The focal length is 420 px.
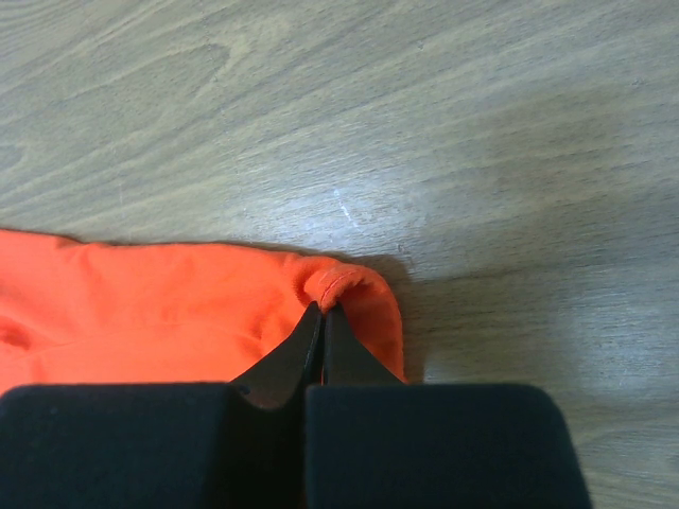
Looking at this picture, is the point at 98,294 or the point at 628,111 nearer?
the point at 628,111

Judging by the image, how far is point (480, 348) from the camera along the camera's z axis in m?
0.14

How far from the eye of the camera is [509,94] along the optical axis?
0.12 m

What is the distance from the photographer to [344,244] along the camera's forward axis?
156 mm

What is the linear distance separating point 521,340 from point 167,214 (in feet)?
0.52

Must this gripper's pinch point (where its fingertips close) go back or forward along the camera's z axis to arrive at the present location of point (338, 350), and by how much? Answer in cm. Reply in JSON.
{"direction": "back", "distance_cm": 5.0}

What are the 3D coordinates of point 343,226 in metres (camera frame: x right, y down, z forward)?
(0.001, -0.011, 0.154)

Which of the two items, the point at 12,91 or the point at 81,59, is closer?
the point at 81,59

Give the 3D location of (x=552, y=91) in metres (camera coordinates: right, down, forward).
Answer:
(0.060, -0.047, 0.118)

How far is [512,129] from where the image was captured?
0.12 m

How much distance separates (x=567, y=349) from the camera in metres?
0.13

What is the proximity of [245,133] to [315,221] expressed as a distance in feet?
0.15

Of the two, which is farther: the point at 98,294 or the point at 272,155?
the point at 98,294

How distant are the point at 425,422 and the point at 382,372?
0.06m

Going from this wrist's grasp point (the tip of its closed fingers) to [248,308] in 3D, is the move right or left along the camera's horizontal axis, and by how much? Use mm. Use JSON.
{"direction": "left", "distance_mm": 33}

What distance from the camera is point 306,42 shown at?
0.486 feet

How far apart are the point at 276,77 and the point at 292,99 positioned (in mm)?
11

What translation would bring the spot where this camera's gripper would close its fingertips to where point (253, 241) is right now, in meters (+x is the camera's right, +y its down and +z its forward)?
(-0.031, -0.026, 0.024)

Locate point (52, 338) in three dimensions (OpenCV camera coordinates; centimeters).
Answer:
(-16.4, 4.6, 23.5)

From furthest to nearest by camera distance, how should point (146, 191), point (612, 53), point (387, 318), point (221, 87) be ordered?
point (146, 191)
point (221, 87)
point (387, 318)
point (612, 53)

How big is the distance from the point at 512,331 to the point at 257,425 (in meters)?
0.11

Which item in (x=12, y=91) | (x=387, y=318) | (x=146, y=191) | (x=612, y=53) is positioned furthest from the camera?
(x=12, y=91)

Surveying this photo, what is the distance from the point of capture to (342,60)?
144 millimetres

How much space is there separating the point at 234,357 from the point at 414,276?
87mm

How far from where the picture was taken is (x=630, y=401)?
124 mm

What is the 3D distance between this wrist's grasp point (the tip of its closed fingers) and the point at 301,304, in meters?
0.01

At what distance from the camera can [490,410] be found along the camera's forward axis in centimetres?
3.2
